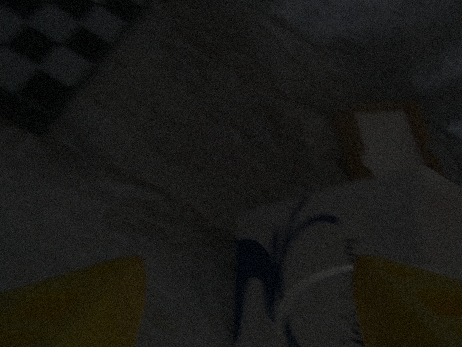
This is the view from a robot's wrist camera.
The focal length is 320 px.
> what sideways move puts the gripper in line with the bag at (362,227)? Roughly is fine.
right: 95 mm
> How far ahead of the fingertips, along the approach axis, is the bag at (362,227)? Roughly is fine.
145 mm
